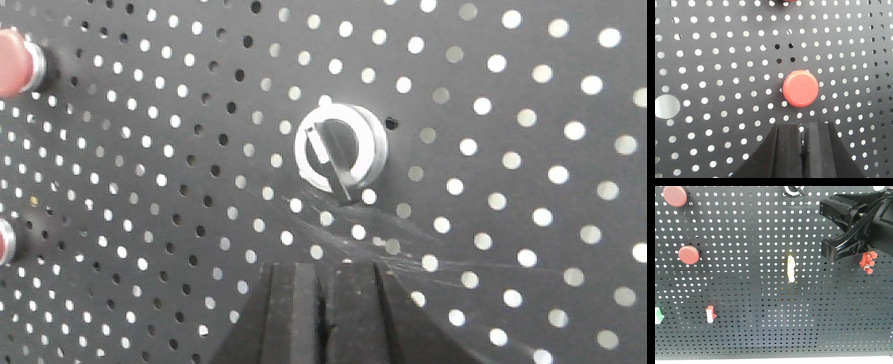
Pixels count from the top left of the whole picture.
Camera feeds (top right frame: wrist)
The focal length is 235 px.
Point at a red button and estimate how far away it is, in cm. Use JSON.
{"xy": [800, 88], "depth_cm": 24.4}
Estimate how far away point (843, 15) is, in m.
0.283
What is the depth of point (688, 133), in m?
0.227
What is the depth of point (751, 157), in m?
0.083
